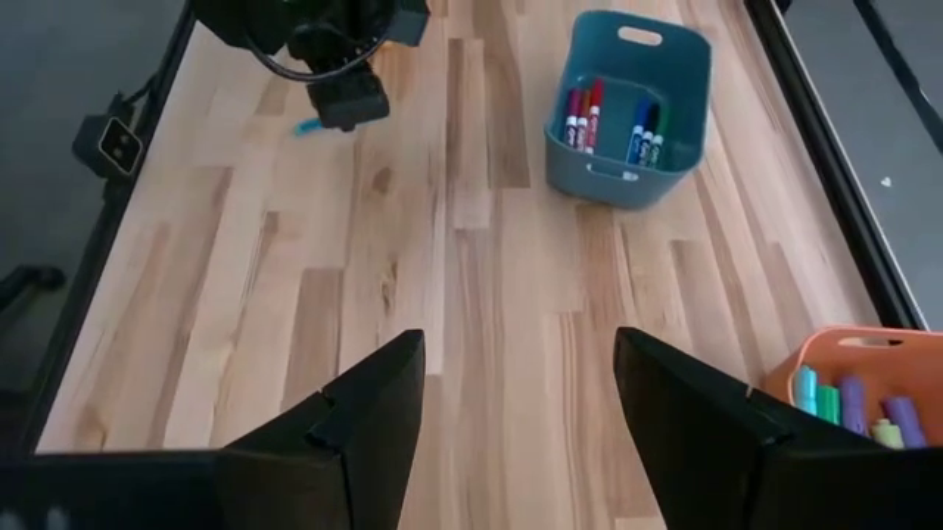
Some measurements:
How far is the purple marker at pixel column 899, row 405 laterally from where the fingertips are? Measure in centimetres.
33.1cm to the right

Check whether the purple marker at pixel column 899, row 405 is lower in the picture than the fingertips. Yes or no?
Yes

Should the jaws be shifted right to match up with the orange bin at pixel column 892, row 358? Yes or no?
Yes

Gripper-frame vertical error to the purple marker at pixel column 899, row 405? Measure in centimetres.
18.8cm down

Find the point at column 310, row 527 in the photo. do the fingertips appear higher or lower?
Higher

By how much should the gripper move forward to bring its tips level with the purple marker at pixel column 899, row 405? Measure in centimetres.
22.6cm

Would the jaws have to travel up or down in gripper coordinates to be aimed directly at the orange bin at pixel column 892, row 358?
Down

